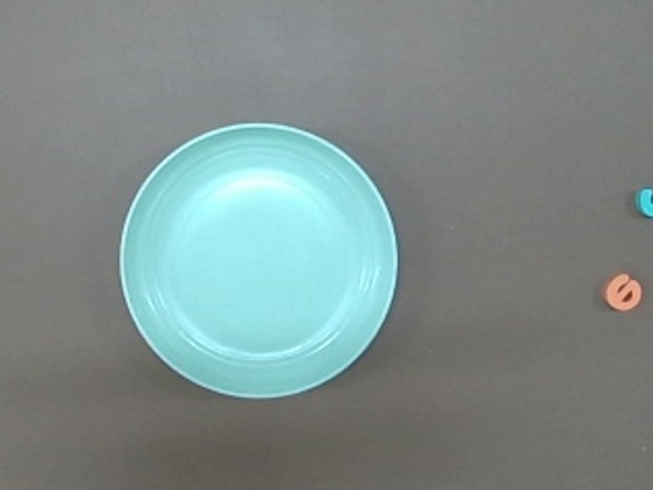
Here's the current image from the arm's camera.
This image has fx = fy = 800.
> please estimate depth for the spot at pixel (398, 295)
~0.602m
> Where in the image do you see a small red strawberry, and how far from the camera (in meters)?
no small red strawberry in view
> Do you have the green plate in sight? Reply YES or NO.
YES
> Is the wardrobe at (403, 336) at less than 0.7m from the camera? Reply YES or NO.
wardrobe not visible
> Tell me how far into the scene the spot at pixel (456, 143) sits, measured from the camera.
~0.596m
